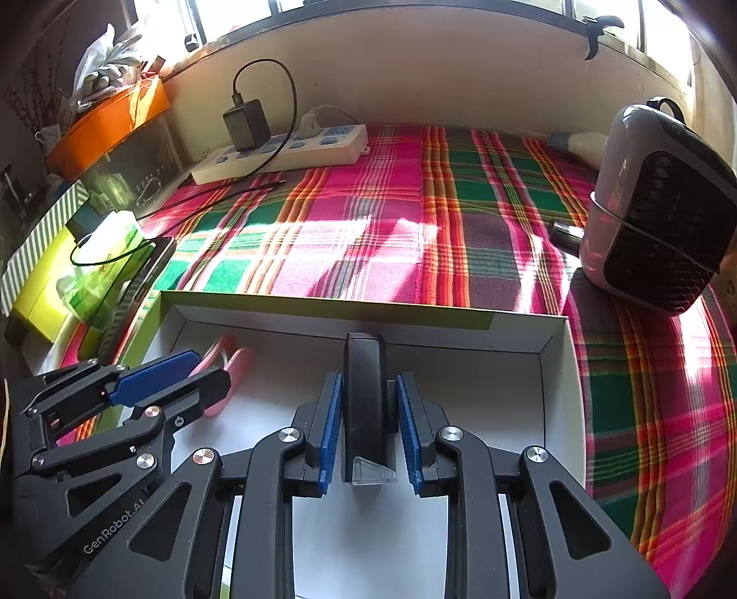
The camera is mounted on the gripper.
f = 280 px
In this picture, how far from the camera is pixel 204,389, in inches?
4.5 inches
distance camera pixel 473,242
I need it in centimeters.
19.1 centimeters
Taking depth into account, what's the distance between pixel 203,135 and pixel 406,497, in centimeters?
58.2 centimeters
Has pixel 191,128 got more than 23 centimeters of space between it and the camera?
yes
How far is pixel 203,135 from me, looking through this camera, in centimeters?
38.4 centimeters
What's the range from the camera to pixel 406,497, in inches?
4.1 inches
